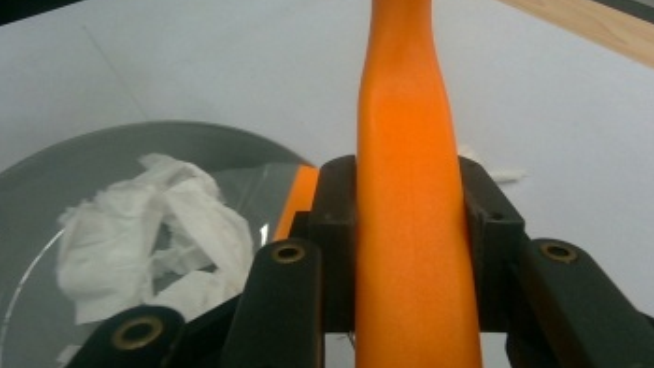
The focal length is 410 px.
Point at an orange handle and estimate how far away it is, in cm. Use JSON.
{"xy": [419, 340], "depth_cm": 6.9}
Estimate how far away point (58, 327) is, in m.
0.186
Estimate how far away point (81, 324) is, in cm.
18.6
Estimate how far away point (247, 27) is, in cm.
34.4
